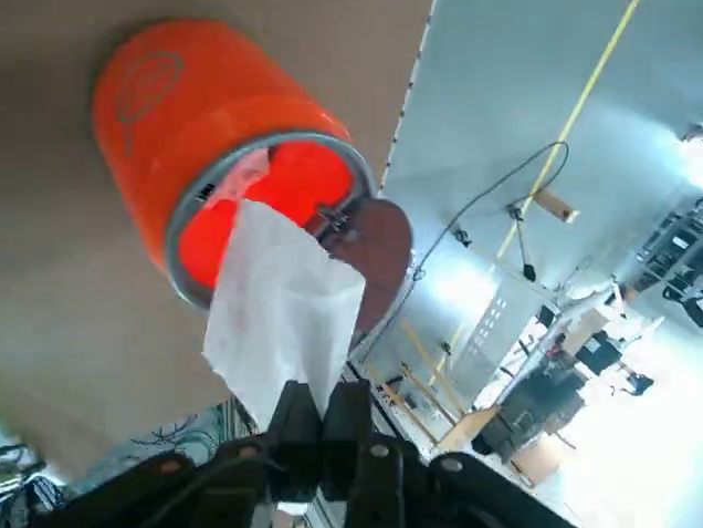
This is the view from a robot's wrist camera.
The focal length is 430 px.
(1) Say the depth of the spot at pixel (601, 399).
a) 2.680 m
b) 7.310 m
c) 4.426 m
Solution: c) 4.426 m
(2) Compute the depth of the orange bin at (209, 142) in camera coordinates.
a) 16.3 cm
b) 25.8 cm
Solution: b) 25.8 cm
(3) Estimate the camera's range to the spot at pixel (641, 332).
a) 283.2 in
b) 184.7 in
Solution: b) 184.7 in
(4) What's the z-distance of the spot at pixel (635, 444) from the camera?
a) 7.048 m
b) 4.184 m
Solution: b) 4.184 m
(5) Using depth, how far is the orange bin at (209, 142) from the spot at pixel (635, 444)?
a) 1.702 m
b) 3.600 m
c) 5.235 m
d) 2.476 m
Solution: c) 5.235 m
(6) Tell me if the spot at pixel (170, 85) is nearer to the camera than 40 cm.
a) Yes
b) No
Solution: a) Yes
